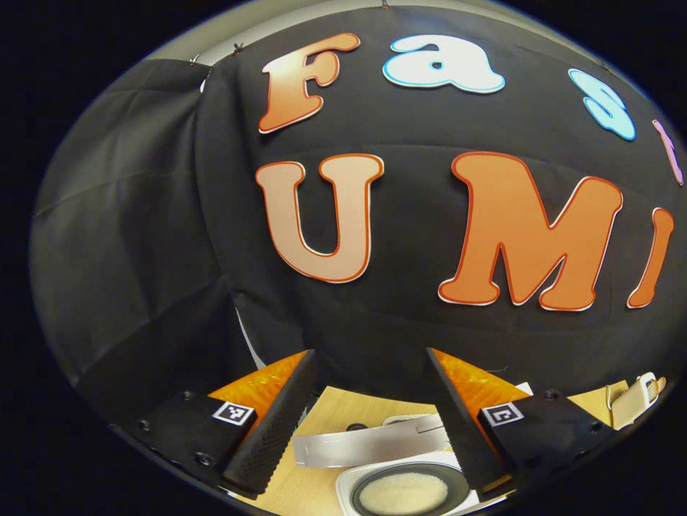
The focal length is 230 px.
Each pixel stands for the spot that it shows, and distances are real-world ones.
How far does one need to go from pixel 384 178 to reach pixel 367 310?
0.320 meters

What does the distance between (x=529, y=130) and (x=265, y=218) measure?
2.115 feet

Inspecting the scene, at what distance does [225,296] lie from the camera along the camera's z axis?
2.262 feet

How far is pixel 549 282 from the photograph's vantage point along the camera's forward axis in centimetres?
29.1

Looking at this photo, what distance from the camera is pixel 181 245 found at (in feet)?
1.767

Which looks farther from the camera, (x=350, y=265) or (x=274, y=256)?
(x=274, y=256)

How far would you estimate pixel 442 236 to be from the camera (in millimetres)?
364

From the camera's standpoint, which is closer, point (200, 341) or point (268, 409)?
point (268, 409)

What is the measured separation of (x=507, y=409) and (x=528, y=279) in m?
0.373

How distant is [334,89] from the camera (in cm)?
34.1

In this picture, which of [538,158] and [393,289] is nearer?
[538,158]

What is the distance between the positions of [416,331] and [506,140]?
0.465 meters

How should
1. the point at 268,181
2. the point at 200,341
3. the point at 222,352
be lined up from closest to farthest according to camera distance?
the point at 268,181 < the point at 200,341 < the point at 222,352

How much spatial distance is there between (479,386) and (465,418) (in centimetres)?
2.9

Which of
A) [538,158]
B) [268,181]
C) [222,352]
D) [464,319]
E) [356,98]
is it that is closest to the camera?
[538,158]

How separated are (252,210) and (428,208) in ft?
1.525

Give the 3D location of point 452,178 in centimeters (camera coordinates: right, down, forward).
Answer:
(17.3, -14.7, 32.0)

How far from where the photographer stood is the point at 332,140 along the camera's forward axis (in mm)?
387

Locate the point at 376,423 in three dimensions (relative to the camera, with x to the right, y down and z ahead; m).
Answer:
(0.073, 0.500, 0.457)

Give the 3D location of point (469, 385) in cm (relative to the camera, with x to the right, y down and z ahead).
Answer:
(6.2, 7.4, 8.6)

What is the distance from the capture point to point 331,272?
1.659ft

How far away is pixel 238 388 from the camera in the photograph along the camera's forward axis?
3.57 inches

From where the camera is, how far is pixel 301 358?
134 mm
